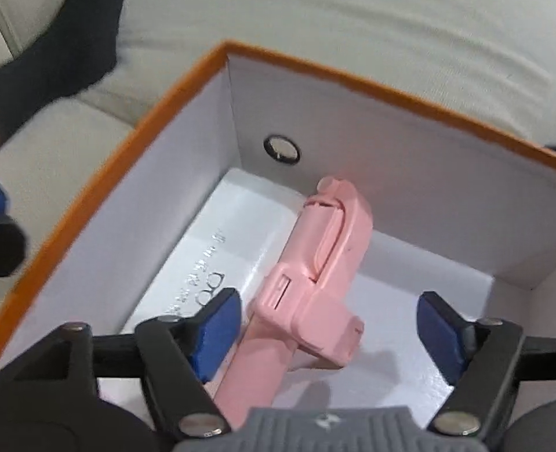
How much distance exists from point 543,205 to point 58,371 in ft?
0.633

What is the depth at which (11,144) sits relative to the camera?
331 millimetres

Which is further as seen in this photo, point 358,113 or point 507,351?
point 358,113

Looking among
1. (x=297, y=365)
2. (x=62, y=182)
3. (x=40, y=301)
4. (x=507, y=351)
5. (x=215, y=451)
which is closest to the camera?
(x=215, y=451)

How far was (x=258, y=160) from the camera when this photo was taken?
24.4 cm

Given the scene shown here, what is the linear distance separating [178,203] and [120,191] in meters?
0.048

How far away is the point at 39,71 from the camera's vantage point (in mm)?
347

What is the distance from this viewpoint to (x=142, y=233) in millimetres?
199

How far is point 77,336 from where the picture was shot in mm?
86

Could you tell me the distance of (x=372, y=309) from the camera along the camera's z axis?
0.226m

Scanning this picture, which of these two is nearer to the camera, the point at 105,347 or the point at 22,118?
the point at 105,347

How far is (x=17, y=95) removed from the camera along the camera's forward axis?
1.086 ft

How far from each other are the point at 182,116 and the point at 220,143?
40 mm

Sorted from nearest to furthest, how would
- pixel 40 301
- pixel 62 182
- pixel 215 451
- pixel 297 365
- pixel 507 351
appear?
pixel 215 451
pixel 507 351
pixel 40 301
pixel 297 365
pixel 62 182

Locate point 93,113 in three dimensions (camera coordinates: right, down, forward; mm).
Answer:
(-167, -96, 347)

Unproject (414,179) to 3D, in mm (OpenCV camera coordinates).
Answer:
(65, -22, 198)

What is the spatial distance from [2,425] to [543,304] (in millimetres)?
235

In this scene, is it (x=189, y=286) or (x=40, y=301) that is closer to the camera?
(x=40, y=301)

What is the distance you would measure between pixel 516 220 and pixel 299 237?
0.106m

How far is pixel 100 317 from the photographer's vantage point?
0.616 feet

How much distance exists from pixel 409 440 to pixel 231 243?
0.179 meters

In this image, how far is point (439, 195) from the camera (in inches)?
7.80

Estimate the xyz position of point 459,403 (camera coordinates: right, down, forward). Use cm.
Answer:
(2.9, 3.0, 6.3)
